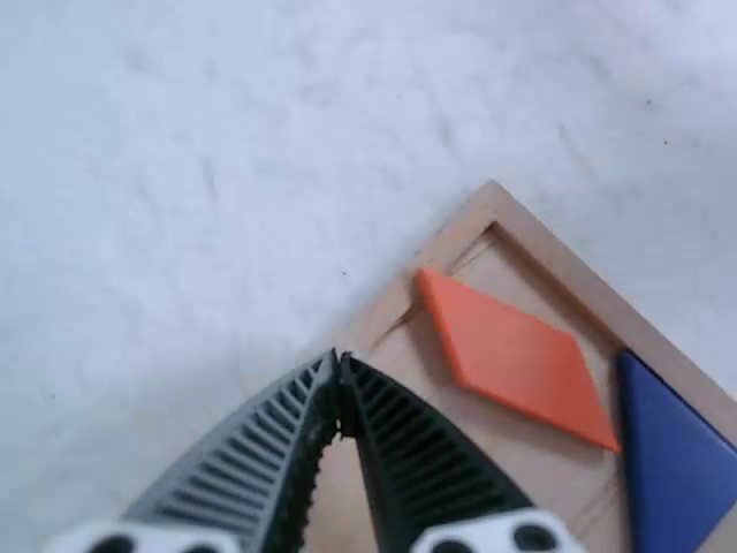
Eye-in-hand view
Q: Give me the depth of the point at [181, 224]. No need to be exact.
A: Approx. 16 centimetres
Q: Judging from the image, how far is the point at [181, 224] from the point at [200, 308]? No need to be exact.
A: Approx. 3 centimetres
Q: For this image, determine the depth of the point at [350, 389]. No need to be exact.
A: Approx. 11 centimetres
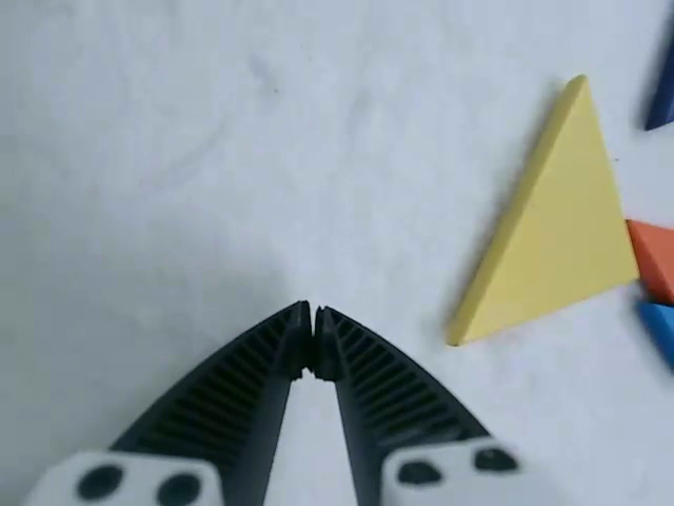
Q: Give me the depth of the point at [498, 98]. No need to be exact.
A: Approx. 16 centimetres
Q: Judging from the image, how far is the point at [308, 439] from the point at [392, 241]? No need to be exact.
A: Approx. 6 centimetres
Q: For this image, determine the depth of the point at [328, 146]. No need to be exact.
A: Approx. 15 centimetres
